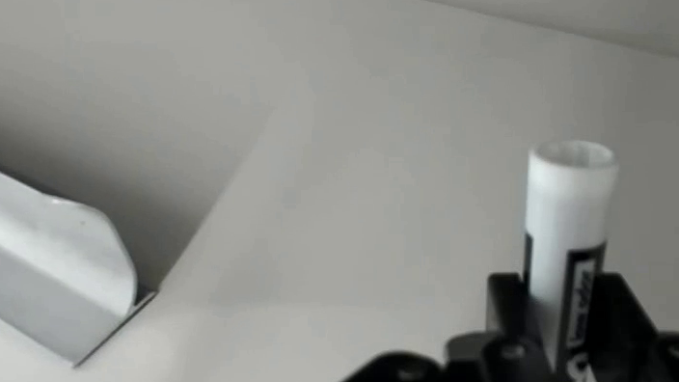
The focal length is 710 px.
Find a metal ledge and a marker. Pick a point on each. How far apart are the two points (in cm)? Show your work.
Metal ledge: at (14, 245), depth ≈ 28.7 cm
Marker: at (571, 166), depth ≈ 14.2 cm
Offset in the image plane ≈ 19.6 cm
Depth offset = 28.7 − 14.2 = 14.5 cm
Distance = √(offset in the image plane² + depth offset²) = √(19.6² + 14.5²) = 24.4 cm
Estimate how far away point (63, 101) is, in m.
0.371
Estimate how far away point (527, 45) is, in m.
0.395
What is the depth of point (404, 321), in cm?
26.3
